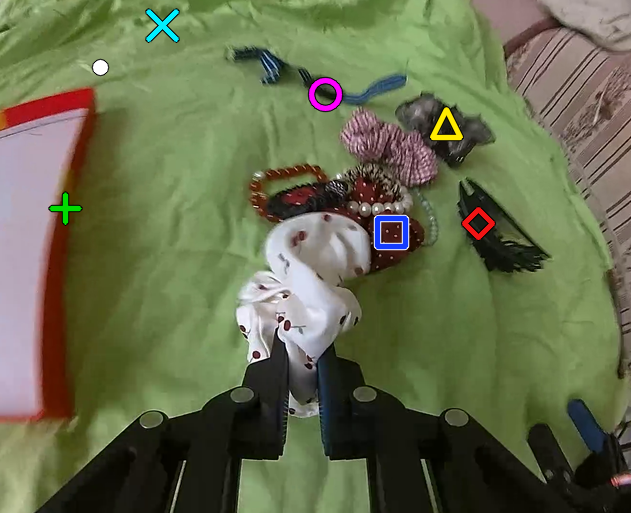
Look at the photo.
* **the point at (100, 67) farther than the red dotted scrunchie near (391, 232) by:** 36 millimeters.
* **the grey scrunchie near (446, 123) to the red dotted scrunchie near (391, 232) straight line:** 172 millimeters.
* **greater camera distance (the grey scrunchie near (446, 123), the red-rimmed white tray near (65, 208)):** The grey scrunchie.
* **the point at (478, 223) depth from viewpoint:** 237 millimeters.
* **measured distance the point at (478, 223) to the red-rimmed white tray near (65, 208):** 318 millimeters.
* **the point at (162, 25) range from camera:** 286 millimeters.
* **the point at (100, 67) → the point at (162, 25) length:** 131 millimeters.
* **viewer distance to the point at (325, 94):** 295 millimeters.
